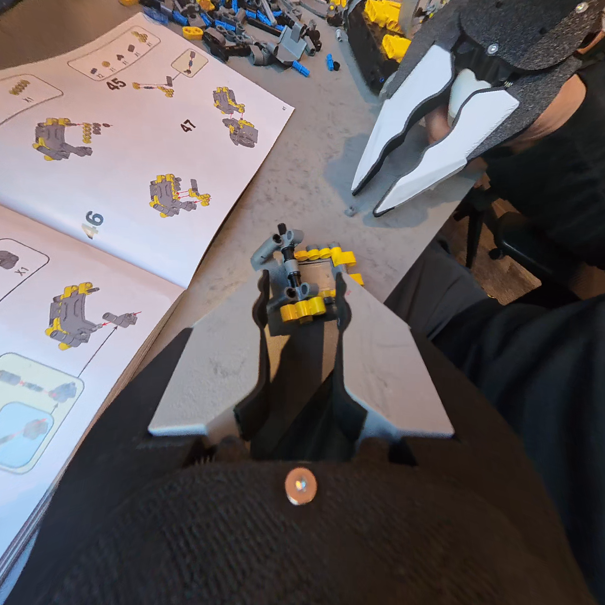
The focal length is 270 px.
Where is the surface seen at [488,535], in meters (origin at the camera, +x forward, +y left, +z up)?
(0.044, -0.030, -0.038)

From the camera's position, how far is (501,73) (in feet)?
0.537

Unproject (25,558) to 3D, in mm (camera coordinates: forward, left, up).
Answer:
(95, 96, -89)

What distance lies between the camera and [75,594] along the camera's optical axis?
0.129 feet

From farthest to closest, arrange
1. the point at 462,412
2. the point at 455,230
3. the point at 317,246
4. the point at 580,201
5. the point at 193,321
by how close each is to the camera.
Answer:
1. the point at 455,230
2. the point at 580,201
3. the point at 317,246
4. the point at 193,321
5. the point at 462,412

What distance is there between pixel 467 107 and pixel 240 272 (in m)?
0.179

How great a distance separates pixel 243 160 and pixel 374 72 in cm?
17.5

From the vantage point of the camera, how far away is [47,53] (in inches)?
6.22

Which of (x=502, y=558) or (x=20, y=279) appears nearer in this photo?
(x=502, y=558)

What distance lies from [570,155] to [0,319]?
1.395ft

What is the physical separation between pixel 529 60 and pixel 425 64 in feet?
0.189

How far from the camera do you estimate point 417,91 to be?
0.178 meters

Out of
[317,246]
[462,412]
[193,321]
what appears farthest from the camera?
[317,246]

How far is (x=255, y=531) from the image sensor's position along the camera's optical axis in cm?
4.5

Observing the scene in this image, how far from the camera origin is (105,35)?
176 millimetres

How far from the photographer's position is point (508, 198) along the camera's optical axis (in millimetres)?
330

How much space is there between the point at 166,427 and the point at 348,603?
48 mm

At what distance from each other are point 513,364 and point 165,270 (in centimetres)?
27.1

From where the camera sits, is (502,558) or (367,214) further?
(367,214)

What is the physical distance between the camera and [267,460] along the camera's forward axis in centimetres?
13.4

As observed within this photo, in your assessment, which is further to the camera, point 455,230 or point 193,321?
point 455,230

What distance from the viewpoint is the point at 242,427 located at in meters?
0.071

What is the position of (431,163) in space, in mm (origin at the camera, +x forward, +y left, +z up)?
(178, -87, 94)
